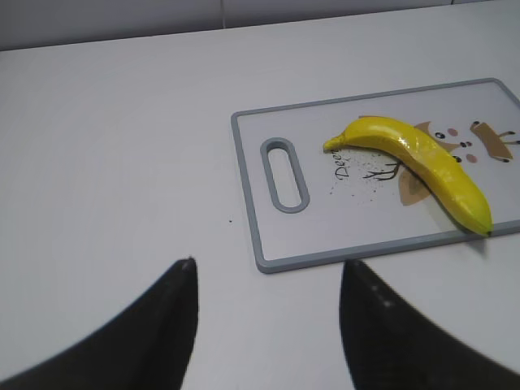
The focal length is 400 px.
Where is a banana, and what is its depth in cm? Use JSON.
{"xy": [391, 136], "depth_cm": 43.6}
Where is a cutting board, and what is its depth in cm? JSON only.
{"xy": [349, 203], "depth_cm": 41.5}
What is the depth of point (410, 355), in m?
0.071
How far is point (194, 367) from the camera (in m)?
0.323
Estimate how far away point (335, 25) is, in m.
0.654
